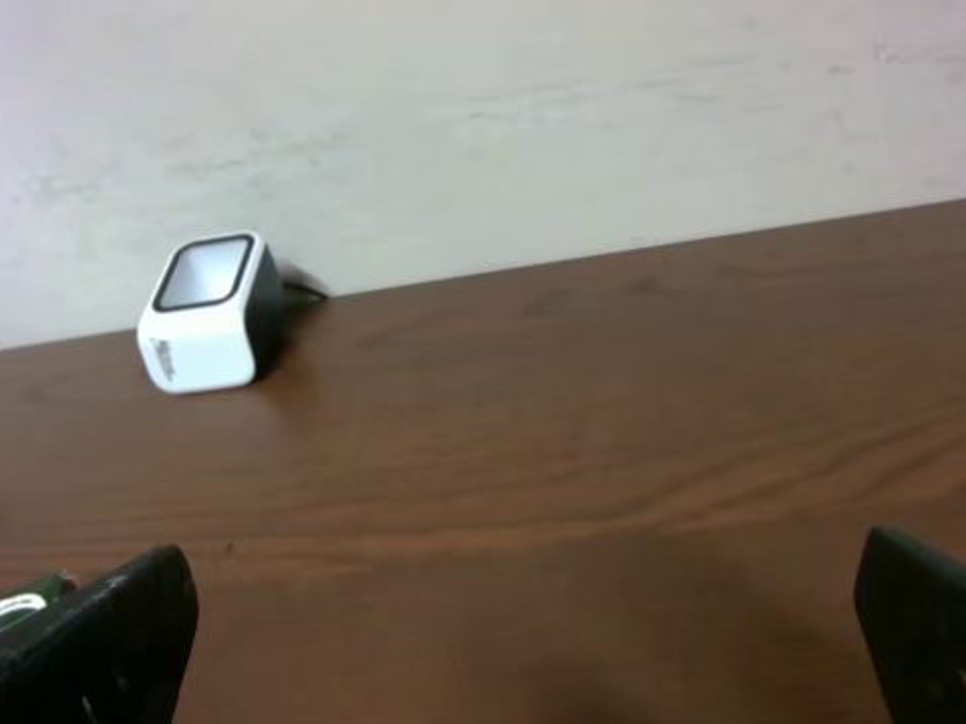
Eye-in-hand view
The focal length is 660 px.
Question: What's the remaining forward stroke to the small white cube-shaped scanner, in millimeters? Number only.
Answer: 368

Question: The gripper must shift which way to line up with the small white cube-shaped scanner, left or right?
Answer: left

